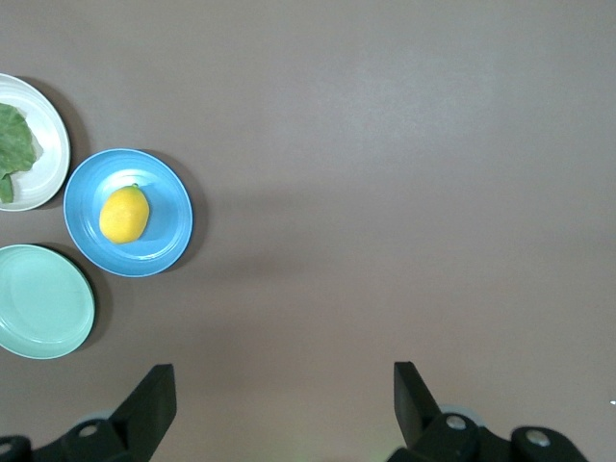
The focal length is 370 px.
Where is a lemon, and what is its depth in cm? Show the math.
Pixel: (122, 220)
Endpoints: (112, 193), (135, 238)
Span in the image = √((135 - 112)² + (238 - 193)²) = 51 px
True span ≈ 7.2 cm
Distance = focal length × true span / span in the image = 370 × 7.2 / 51 = 52.2 cm
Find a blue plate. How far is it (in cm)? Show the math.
Pixel: (112, 168)
Endpoints: (64, 212), (192, 212)
Span in the image = 192 - 64 = 128 px
True span ≈ 19.8 cm
Distance = focal length × true span / span in the image = 370 × 19.8 / 128 = 57.2 cm
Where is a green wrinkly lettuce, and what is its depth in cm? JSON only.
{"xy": [17, 156], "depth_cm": 56.8}
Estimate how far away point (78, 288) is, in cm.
61.2
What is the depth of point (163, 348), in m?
0.643
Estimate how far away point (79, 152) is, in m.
0.581
